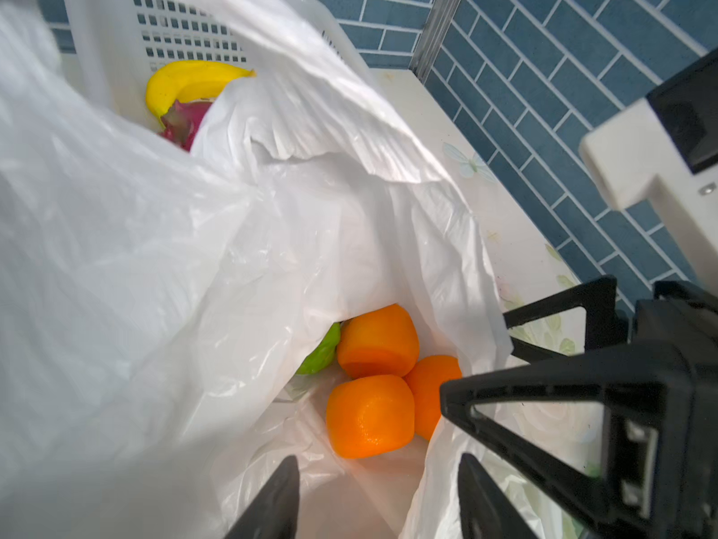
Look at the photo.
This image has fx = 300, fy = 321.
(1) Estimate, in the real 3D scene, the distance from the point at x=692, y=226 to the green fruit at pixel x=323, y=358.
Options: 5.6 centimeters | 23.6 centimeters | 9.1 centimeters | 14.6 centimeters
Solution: 23.6 centimeters
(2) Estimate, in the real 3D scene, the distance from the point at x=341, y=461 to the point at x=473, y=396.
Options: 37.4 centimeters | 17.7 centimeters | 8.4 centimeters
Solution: 17.7 centimeters
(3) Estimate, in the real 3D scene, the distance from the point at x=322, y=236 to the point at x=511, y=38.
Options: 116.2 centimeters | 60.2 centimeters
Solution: 60.2 centimeters
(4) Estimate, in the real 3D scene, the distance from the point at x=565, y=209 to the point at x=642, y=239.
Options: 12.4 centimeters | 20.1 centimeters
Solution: 12.4 centimeters
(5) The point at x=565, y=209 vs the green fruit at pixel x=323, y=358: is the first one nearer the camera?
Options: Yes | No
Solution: No
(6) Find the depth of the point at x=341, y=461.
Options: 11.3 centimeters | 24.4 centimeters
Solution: 24.4 centimeters
